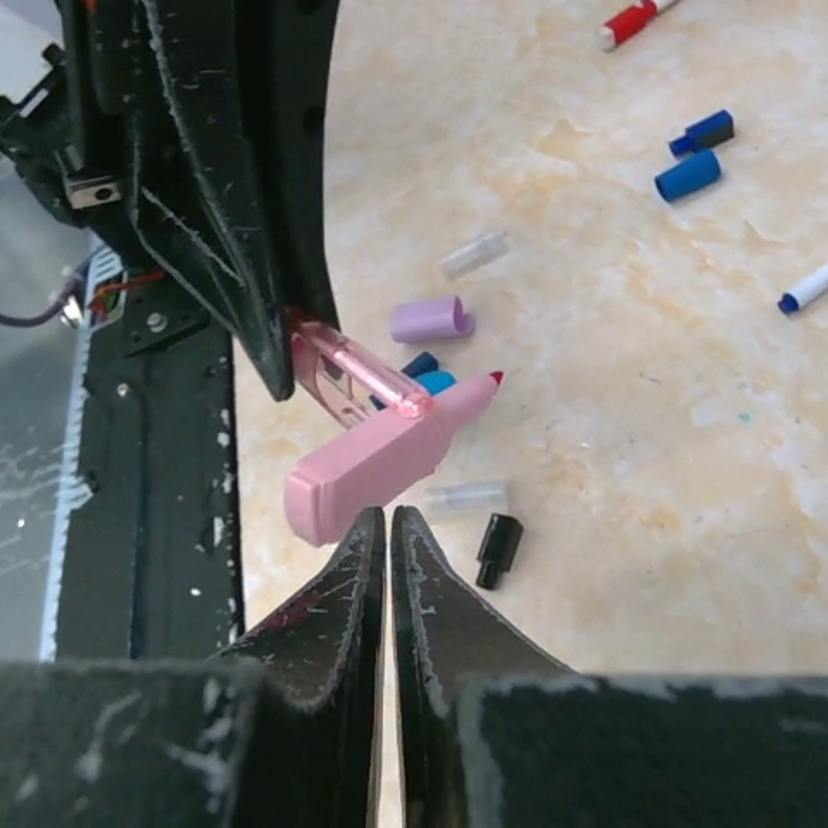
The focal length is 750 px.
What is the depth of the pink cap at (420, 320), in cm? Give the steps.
Physical size ≈ 4.5 cm
Endpoints: (391, 325), (471, 314)
Size in pixels = sqrt((471 - 391)^2 + (325 - 314)^2) = 81 px
Depth = focal length * physical size / size in pixels = 750 * 4.5 / 81 = 41.7 cm
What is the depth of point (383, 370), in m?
0.202
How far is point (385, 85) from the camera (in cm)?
57.6
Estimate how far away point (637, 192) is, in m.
0.418
